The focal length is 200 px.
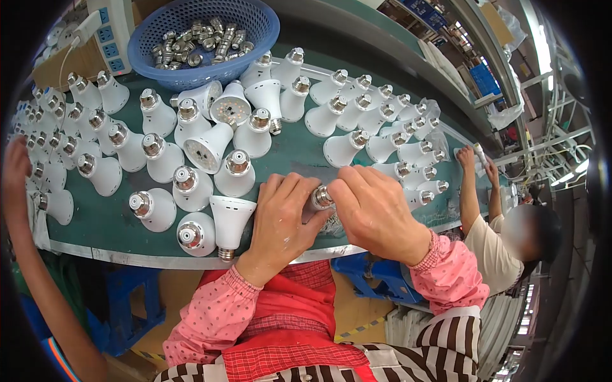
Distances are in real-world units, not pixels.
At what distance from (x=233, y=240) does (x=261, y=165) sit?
13.3 cm

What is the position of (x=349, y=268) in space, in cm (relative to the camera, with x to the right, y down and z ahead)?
(24.2, 42.4, 100.3)

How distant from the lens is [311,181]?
0.253 metres

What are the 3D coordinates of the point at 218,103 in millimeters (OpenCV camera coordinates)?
(-135, -137, 261)

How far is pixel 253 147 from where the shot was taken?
0.292 m

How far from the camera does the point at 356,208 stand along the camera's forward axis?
0.616ft

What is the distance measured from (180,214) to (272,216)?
0.496 feet

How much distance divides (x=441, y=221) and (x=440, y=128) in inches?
13.88

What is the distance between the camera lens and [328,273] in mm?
484

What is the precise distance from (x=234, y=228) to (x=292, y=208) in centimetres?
8.2

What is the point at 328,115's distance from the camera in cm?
33.7

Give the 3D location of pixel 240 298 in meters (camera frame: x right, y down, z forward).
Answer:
(-0.085, 0.140, 0.217)

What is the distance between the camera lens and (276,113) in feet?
1.037

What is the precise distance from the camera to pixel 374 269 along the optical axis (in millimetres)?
863

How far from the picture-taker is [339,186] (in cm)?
19.9

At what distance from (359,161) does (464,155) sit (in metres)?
0.542

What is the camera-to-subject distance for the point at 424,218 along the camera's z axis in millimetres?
469

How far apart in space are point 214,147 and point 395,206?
0.233 m
